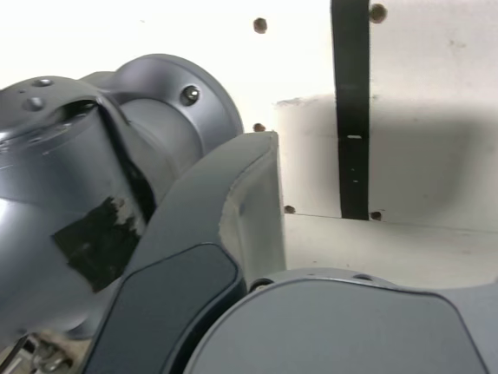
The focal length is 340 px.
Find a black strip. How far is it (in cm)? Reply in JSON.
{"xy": [349, 9], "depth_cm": 17.6}
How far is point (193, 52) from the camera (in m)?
0.21
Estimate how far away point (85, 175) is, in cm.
14.3
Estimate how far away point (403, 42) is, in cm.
17.7
